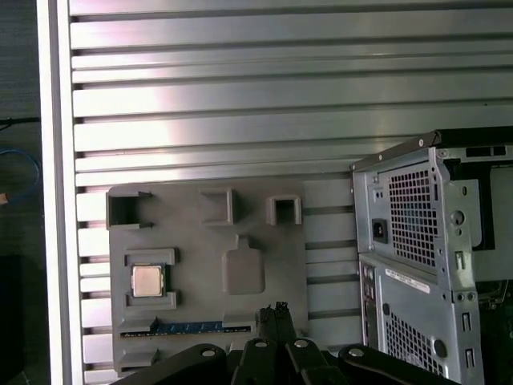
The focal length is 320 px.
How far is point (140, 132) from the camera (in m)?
0.364
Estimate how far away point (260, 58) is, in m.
0.372
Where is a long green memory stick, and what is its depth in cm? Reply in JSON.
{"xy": [193, 327], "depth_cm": 33.8}
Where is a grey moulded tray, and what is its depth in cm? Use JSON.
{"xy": [193, 281], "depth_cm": 35.4}
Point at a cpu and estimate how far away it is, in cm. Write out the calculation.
Location: (148, 281)
Endpoints: (131, 281), (163, 281)
Size in pixels = 163 − 131 = 32 px
Actual size ≈ 3.3 cm
Distance = focal length × actual size ÷ size in pixels = 320 × 3.3 ÷ 32 = 33.0 cm
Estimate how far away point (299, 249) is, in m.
0.360
